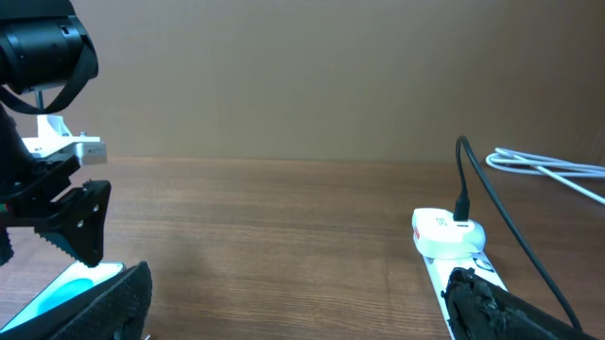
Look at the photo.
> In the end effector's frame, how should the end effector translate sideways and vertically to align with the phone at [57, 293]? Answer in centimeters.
left by 25.6; down by 18.1
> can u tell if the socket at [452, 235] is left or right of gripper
right
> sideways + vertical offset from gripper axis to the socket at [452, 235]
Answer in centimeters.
right by 16.4; down by 13.1
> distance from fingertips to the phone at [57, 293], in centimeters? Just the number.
35.3
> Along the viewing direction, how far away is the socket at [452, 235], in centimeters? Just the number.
33.0
